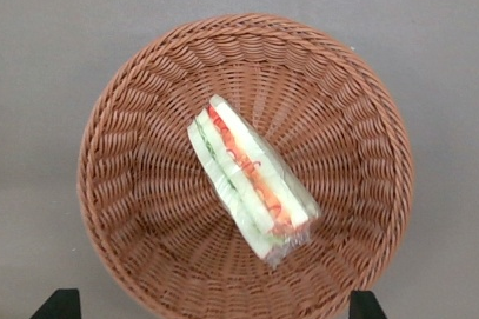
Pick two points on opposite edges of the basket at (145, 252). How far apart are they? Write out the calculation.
Real span ≈ 29.3 cm
Edge pixels: (116, 280), (374, 74)
Span in the image = √((374 - 116)² + (280 - 74)²) = 330 px
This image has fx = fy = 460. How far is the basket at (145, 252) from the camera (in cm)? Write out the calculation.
Depth = focal length · real span / span in the image = 460 · 29.3 / 330 = 40.8 cm
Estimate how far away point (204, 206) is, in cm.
44.3
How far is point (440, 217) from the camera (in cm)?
46.0
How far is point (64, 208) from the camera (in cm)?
46.1
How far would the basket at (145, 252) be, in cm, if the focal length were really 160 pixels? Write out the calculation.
Depth = focal length · real span / span in the image = 160 · 29.3 / 330 = 14.2 cm
